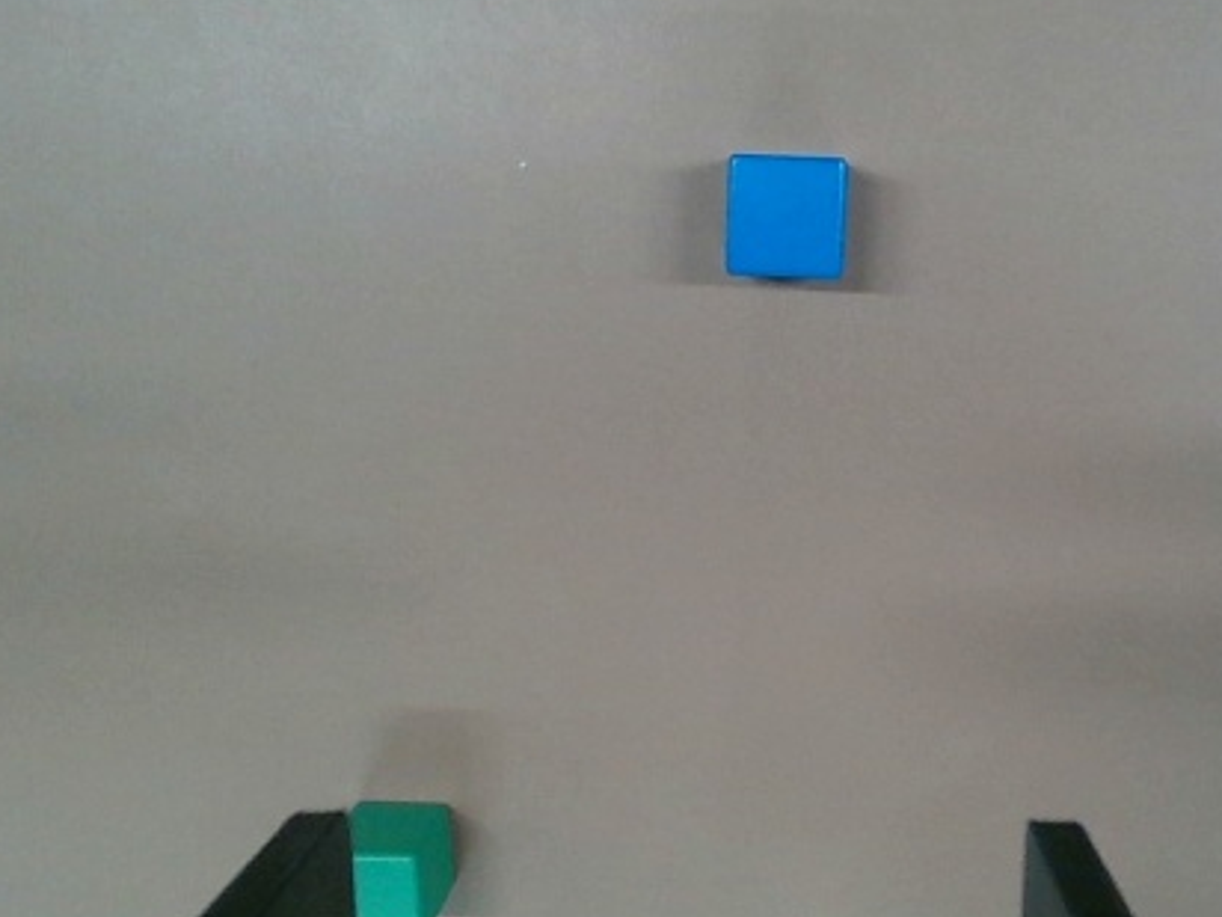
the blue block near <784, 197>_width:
4.9 cm
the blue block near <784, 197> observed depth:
47.3 cm
